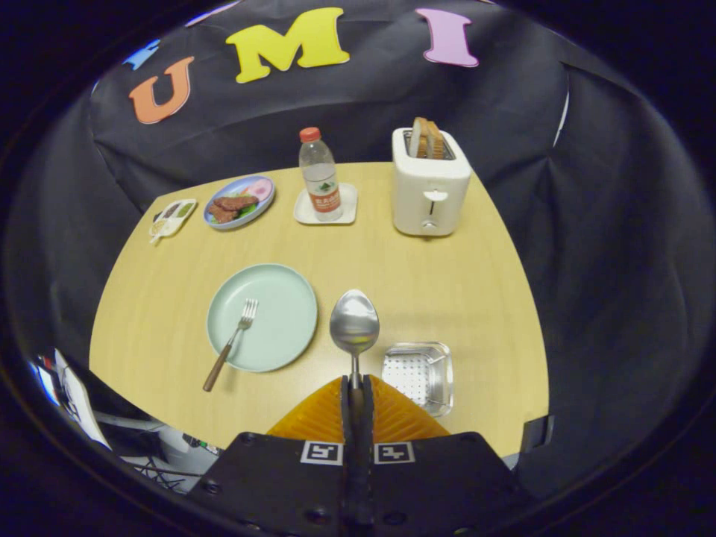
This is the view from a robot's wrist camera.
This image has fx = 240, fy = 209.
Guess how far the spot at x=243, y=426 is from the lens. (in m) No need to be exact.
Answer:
0.27 metres.
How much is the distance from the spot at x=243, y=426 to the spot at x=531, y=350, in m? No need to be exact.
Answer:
0.50 metres.
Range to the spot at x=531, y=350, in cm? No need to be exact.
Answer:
30 centimetres.
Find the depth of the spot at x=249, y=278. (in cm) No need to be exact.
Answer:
41 centimetres.
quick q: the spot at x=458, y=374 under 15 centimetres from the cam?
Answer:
No.
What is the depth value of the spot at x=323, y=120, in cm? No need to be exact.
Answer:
57 centimetres.
